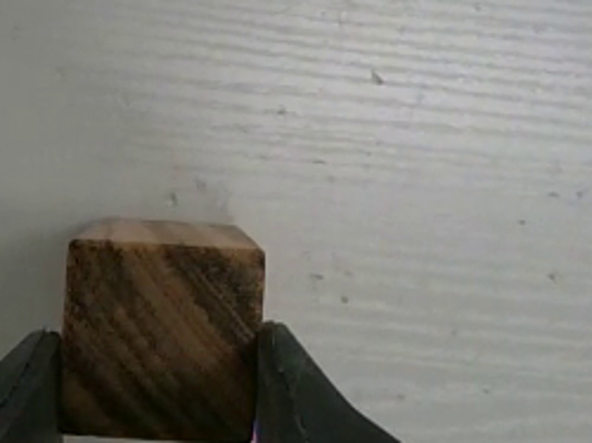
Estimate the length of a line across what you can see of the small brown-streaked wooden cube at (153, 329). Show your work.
Physical size ≈ 2.8 cm
Edge pixels: (63, 323), (256, 337)
Size in the image = √((256 - 63)² + (337 - 323)²) = 194 px
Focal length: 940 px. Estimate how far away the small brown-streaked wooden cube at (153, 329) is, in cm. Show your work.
Distance = focal length · physical size / size in the image = 940 · 2.8 / 194 = 13.6 cm
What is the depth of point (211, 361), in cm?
13.6
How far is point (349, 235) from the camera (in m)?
0.196
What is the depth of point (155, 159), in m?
0.194
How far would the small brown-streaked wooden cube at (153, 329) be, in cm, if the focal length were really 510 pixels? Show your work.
Distance = focal length · physical size / size in the image = 510 · 2.8 / 194 = 7.4 cm
